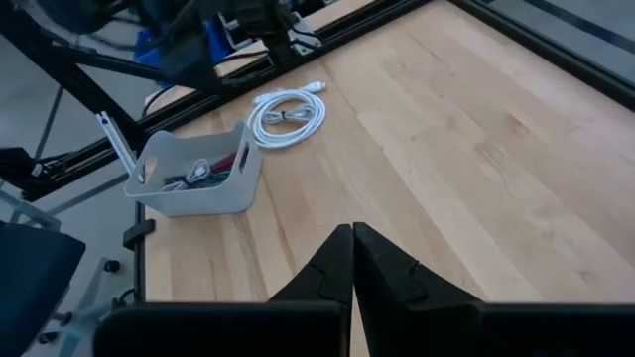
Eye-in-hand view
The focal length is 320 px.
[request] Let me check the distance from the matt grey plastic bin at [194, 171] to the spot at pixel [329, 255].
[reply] ~50.7 cm
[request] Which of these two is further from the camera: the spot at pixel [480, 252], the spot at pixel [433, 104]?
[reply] It would be the spot at pixel [433, 104].
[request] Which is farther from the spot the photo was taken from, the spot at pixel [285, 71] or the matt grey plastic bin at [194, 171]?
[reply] I'd go with the spot at pixel [285, 71].
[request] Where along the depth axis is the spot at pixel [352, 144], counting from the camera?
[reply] That's 52.4 cm.
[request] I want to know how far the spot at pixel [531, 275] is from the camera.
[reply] 34.5 cm from the camera.
